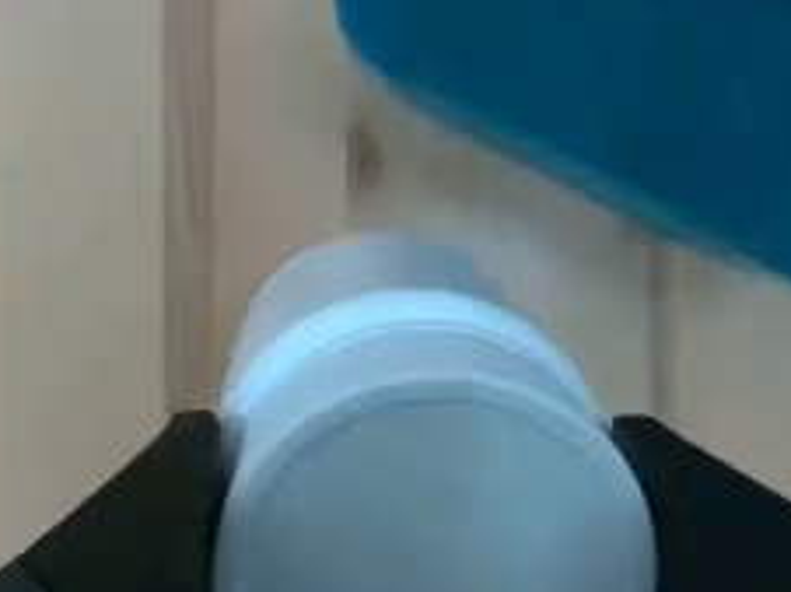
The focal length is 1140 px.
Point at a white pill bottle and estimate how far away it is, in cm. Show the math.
Location: (432, 558)
Edge pixels: (225, 513), (649, 513)
Span in the image = 649 - 225 = 424 px
Real span ≈ 3.3 cm
Distance = focal length * real span / span in the image = 1140 * 3.3 / 424 = 8.9 cm
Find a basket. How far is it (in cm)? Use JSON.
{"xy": [722, 120], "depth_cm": 27.9}
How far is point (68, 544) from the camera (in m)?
0.078
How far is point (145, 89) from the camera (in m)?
0.280
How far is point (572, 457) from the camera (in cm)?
8.7
